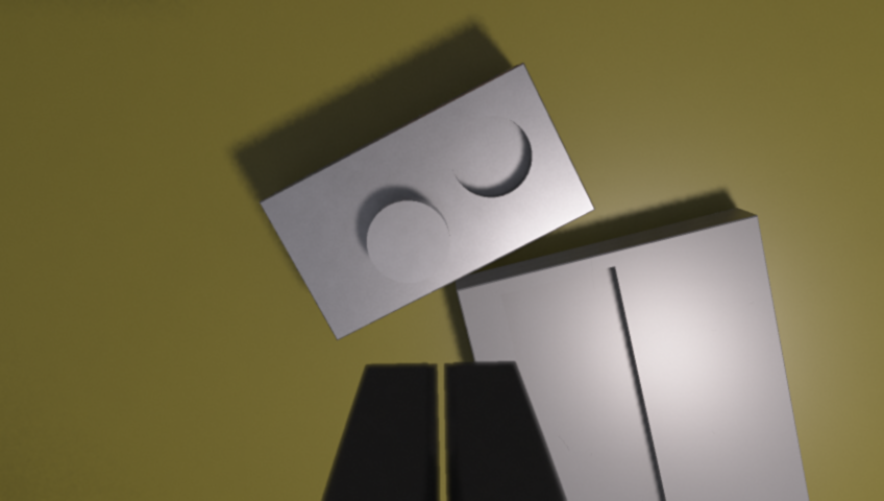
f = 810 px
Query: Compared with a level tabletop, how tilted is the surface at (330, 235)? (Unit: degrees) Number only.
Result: 0
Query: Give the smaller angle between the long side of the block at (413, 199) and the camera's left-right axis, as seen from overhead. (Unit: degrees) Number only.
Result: 27
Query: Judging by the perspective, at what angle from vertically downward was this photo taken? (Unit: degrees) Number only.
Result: 11
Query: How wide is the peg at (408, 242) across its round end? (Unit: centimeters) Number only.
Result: 2.8
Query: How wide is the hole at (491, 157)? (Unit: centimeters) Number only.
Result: 2.8
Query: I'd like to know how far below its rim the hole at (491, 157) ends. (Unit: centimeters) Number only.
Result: 0.7
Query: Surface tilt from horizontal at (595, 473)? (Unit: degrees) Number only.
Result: 0
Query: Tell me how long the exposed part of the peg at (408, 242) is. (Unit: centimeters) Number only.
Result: 1.0
